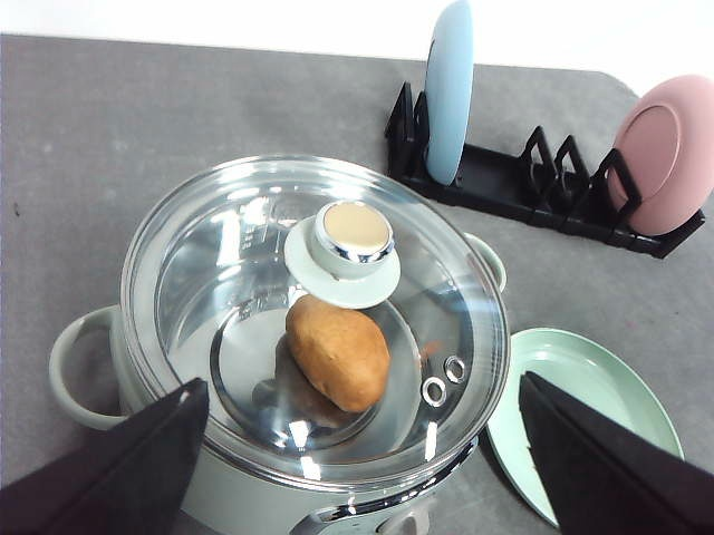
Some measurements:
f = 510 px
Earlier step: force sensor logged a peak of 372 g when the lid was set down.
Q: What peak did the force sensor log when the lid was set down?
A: It logged a peak of 372 g.
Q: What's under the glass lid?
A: An orange-brown, potato-like item is inside the pot under the glass lid.
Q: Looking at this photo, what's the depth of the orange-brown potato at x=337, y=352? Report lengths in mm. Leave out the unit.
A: 344
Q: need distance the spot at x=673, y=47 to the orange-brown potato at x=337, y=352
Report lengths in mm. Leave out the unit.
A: 1101
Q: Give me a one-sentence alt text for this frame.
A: A wrist-camera view of a lidded pot on a grey surface, with a dish rack and plates nearby.
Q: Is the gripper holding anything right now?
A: No, nothing is visibly held between the two dark fingers.
